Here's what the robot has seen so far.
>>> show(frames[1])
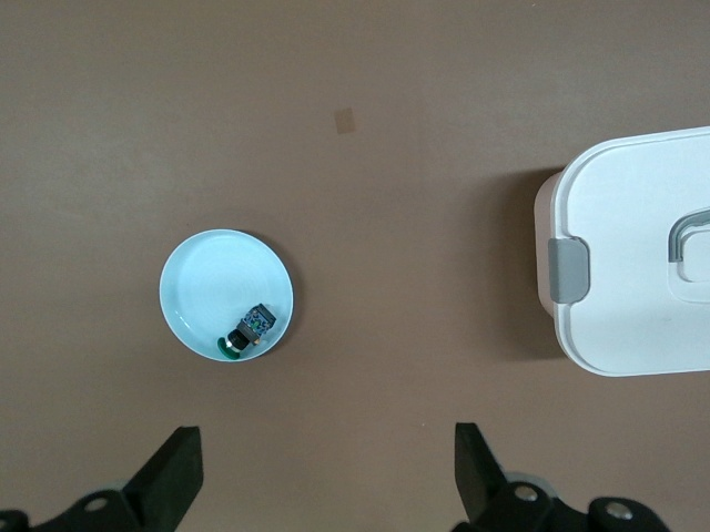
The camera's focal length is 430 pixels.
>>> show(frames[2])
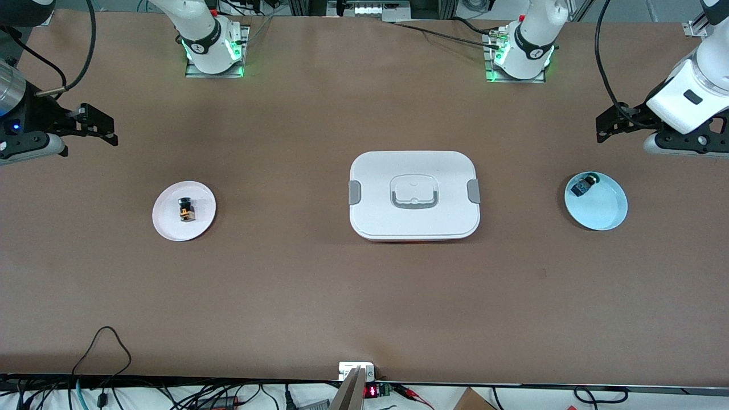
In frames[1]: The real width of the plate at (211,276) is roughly 18.6 cm.
